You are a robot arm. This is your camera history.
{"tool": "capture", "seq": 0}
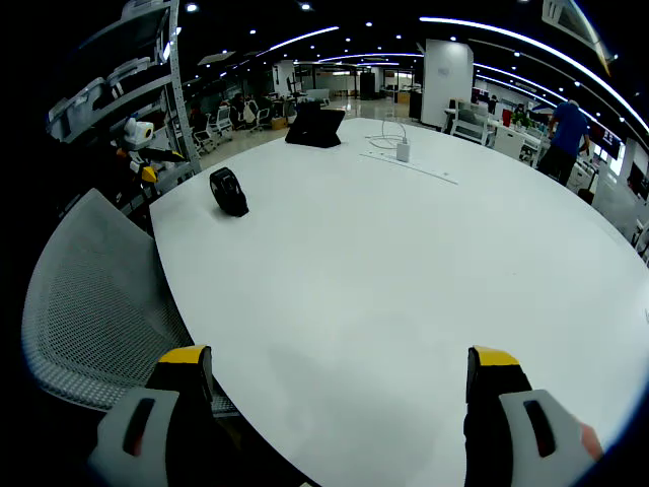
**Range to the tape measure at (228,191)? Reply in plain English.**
Measured from the camera, the tape measure at (228,191) is 36.2cm away.

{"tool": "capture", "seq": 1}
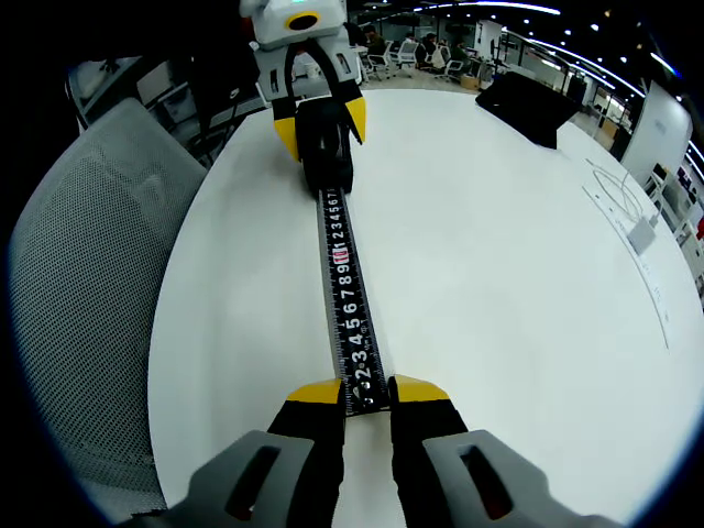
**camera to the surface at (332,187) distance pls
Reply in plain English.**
The distance between the lens and the surface at (332,187) is 20.1cm.

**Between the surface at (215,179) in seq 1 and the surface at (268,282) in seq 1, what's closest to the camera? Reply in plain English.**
Between the surface at (215,179) in seq 1 and the surface at (268,282) in seq 1, the one closer to the camera is the surface at (268,282) in seq 1.

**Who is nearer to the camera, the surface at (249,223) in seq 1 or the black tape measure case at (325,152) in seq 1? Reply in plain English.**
Of the surface at (249,223) in seq 1 and the black tape measure case at (325,152) in seq 1, nearest the camera position is the black tape measure case at (325,152) in seq 1.

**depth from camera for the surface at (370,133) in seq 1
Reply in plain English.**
Judging by eye, the surface at (370,133) in seq 1 is 29.3cm from the camera.

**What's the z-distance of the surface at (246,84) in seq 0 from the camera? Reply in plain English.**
The distance between the lens and the surface at (246,84) in seq 0 is 448.1cm.

